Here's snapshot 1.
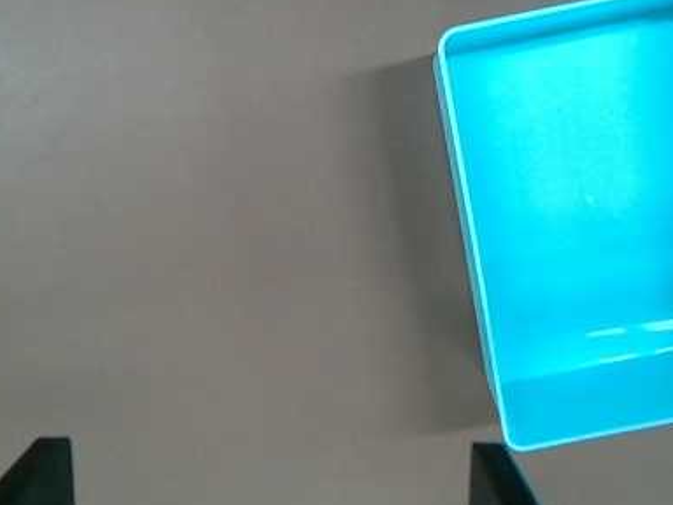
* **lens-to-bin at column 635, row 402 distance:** 55.3 centimetres
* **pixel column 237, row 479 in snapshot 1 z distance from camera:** 64.9 centimetres
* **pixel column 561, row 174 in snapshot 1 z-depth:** 58.8 centimetres
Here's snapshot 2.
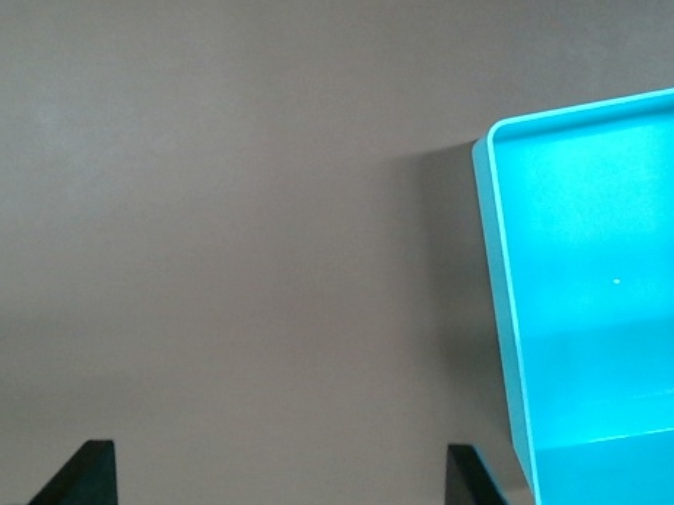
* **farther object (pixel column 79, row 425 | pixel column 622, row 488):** pixel column 79, row 425
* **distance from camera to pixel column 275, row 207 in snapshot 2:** 51.7 centimetres
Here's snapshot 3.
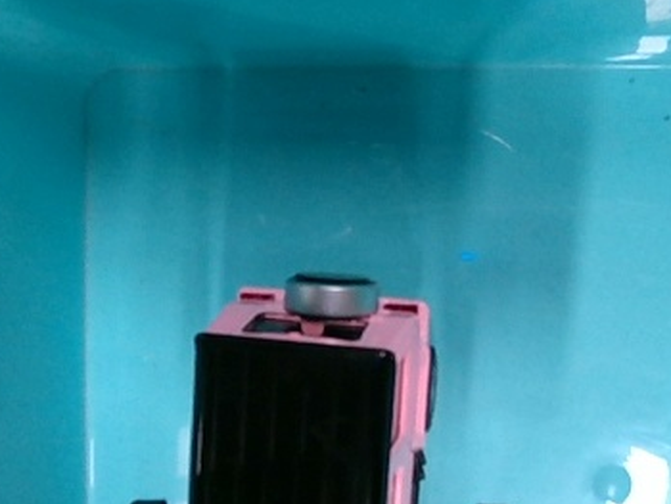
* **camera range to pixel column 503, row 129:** 19.4 centimetres
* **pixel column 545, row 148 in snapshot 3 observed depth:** 19.2 centimetres
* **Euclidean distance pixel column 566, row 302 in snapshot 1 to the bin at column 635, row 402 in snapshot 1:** 10.2 centimetres
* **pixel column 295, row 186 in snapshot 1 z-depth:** 58.9 centimetres
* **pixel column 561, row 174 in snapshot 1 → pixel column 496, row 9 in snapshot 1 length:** 15.1 centimetres
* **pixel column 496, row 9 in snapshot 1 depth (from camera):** 55.8 centimetres
